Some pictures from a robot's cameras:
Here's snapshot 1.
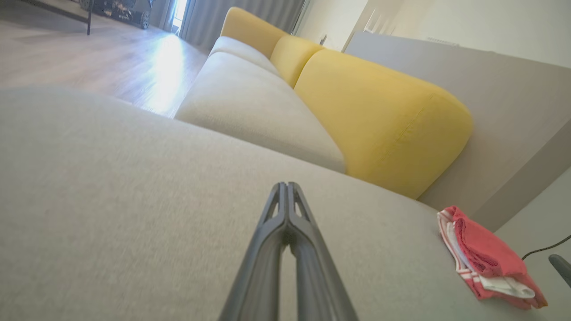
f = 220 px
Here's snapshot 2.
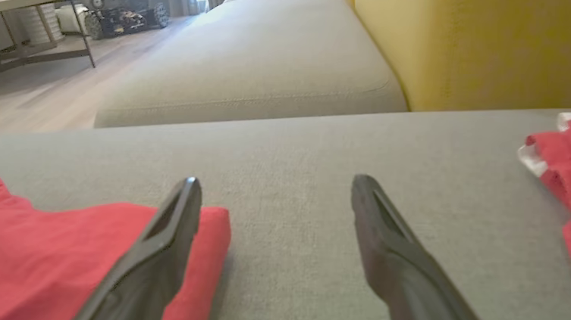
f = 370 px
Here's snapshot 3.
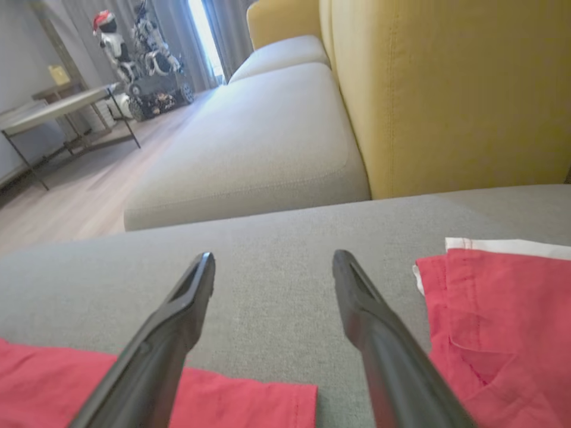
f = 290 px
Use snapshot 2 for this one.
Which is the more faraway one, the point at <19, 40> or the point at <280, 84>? point at <19, 40>
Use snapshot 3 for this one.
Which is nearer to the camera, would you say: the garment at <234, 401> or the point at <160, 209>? garment at <234, 401>
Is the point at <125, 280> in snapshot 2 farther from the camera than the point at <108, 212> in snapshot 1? Nope
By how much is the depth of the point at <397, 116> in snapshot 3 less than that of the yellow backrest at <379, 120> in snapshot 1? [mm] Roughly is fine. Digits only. 284
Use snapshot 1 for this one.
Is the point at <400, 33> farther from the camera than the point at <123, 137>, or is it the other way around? point at <400, 33>
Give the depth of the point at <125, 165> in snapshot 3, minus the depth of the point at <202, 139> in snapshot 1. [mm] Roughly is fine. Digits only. 1610
